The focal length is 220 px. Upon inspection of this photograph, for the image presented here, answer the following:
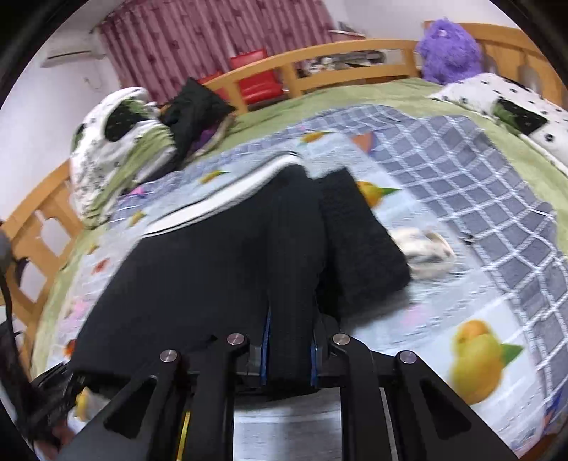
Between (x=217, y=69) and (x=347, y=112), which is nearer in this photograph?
(x=347, y=112)

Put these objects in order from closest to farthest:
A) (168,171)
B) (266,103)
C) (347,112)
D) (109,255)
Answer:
(109,255) < (347,112) < (168,171) < (266,103)

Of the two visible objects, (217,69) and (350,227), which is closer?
(350,227)

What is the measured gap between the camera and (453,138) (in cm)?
24.6

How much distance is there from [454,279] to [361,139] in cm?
31.5

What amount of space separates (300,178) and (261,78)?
2.003m

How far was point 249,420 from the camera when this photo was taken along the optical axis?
0.414 ft

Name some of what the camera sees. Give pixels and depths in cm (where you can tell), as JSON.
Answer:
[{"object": "wooden bed rail", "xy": [320, 60], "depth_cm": 134.1}, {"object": "whitish cord", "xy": [422, 245]}, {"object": "purple plush toy", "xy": [449, 51]}]

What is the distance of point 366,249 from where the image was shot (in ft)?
0.429

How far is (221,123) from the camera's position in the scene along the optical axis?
761 mm

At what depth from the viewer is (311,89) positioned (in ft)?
2.802

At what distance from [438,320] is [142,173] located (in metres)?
0.831

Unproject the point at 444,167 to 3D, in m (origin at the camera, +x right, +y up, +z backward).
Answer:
(0.235, 0.112, -0.253)

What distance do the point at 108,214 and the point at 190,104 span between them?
0.536 metres

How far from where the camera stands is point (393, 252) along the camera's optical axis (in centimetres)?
12.7

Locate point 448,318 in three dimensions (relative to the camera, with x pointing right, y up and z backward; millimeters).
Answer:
(122, -58, -127)

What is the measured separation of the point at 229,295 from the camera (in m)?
0.158

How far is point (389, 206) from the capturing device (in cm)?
23.6
